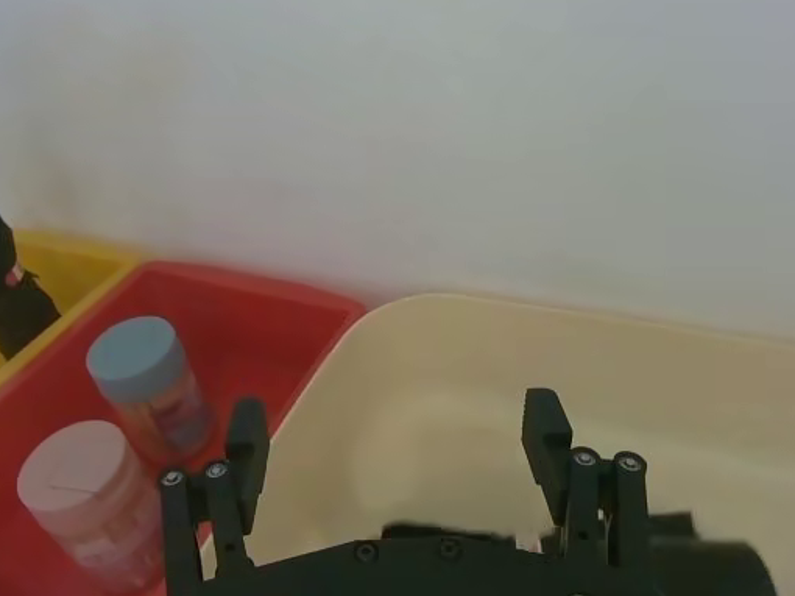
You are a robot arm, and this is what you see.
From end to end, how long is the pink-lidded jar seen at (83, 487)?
8.7 centimetres.
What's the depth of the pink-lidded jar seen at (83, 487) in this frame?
26.3 centimetres.
